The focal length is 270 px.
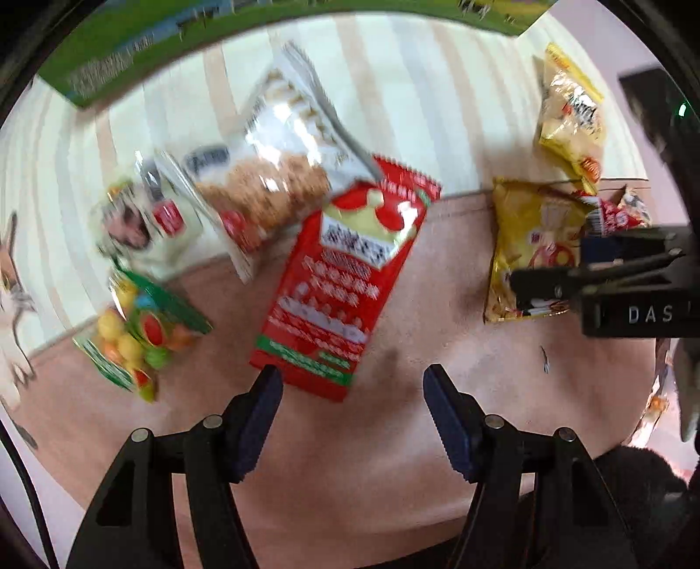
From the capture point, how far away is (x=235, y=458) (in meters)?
0.060

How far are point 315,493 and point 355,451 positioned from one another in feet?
0.204

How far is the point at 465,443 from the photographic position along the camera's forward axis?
0.201 ft

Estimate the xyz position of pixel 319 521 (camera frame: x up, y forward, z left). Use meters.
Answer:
(-0.217, 0.193, 0.033)

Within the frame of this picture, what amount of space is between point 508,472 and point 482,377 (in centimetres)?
15.2

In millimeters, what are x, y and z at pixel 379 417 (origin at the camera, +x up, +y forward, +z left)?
(-87, 182, -19)

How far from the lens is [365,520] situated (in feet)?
0.639

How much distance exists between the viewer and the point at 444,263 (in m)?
0.173

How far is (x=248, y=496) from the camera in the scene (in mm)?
187

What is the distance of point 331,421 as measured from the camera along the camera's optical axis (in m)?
0.181

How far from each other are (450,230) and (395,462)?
7.16 inches

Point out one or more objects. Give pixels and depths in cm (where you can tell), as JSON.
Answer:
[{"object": "white cookie packet", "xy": [280, 175]}, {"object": "counter", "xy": [393, 437], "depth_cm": 18.5}, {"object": "red snack packet", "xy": [346, 280]}, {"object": "green-edged milk carton box", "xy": [131, 48]}, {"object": "yellow panda packet", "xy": [529, 245]}]

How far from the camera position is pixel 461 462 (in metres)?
0.061

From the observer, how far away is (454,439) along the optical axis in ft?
0.226
